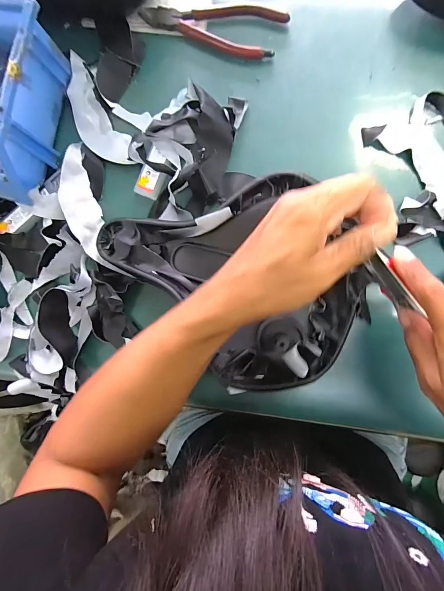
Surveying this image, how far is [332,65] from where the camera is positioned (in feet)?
1.051

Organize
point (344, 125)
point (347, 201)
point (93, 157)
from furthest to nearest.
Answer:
1. point (93, 157)
2. point (344, 125)
3. point (347, 201)

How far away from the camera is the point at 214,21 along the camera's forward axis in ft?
1.103

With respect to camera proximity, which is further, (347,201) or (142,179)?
(142,179)

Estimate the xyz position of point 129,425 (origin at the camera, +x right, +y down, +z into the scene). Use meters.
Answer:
(-0.068, 0.096, 0.229)

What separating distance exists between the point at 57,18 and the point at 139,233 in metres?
0.290

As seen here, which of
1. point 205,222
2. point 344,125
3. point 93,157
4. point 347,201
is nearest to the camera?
point 347,201

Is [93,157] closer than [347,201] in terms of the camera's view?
No

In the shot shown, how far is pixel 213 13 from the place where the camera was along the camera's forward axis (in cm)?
33.6

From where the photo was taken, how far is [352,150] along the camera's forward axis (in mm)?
312

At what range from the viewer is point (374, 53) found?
1.036 ft

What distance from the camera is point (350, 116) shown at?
316 mm

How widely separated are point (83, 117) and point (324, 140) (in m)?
0.269

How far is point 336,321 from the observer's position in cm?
27.3

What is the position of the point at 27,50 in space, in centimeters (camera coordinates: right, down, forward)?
(-18.6, -23.5, 29.7)

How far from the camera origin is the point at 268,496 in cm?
17.1

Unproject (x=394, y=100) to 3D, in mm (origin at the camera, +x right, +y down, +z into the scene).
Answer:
(173, -196, 310)

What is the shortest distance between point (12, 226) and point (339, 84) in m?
0.388

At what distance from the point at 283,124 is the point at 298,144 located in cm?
2.8

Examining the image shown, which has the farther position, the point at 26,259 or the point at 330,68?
the point at 26,259

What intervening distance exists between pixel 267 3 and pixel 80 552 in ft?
1.647

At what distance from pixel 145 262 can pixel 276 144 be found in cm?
18.4

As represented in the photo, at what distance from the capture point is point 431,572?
15.0 cm
